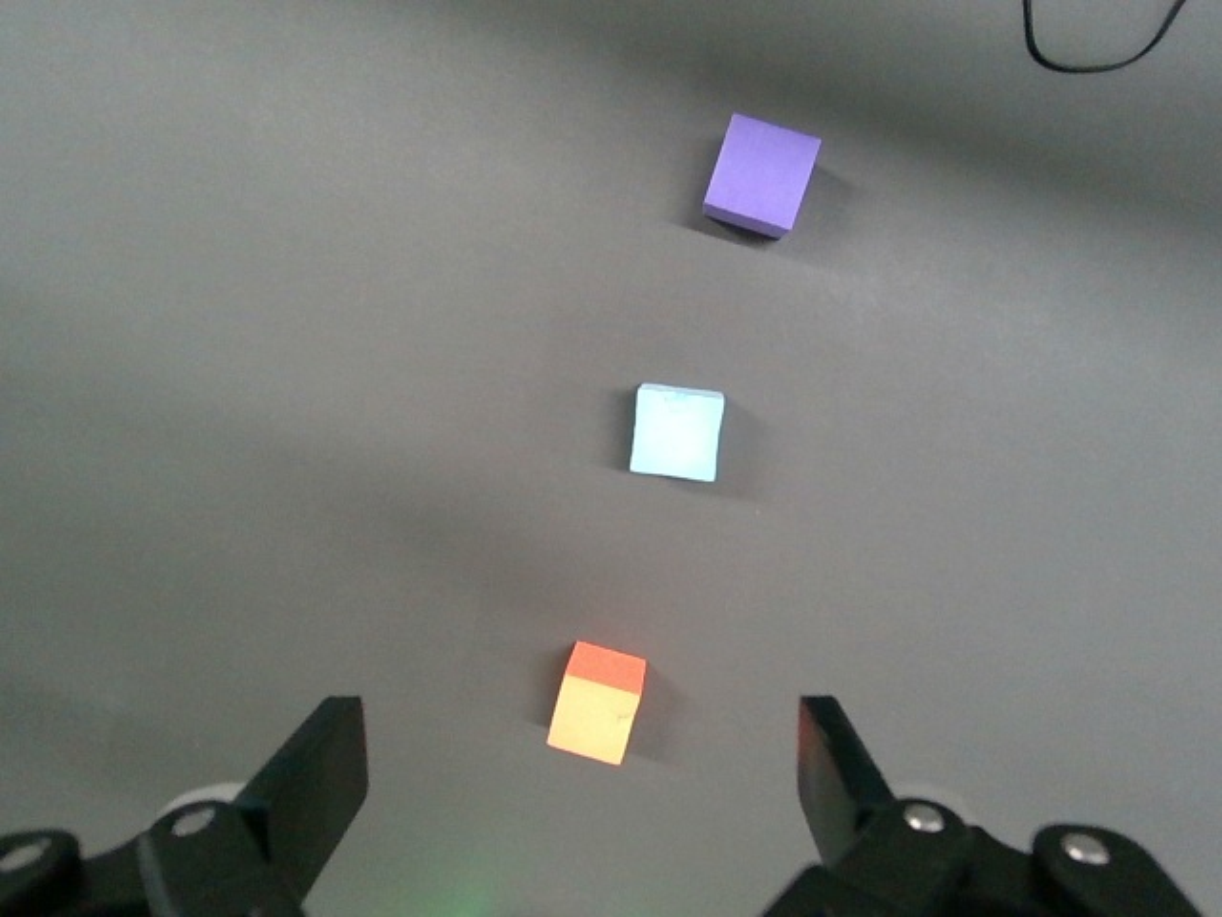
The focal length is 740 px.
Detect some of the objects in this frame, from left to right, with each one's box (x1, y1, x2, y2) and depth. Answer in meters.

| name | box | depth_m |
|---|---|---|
| orange cube | [548, 642, 647, 764] | 0.561 |
| light blue cube | [630, 384, 726, 481] | 0.536 |
| purple cube | [703, 113, 821, 239] | 0.487 |

